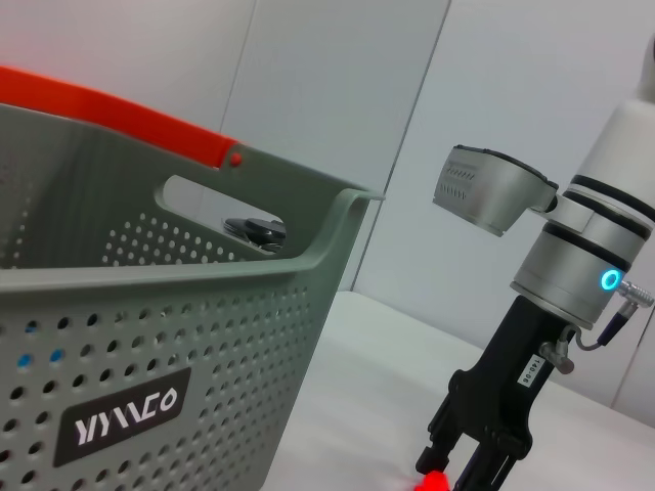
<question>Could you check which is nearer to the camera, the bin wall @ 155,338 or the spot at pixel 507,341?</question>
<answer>the bin wall @ 155,338</answer>
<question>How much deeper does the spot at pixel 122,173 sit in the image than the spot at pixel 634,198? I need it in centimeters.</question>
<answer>9.3 centimetres</answer>
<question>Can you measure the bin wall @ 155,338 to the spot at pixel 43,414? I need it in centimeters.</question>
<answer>4.2 centimetres</answer>
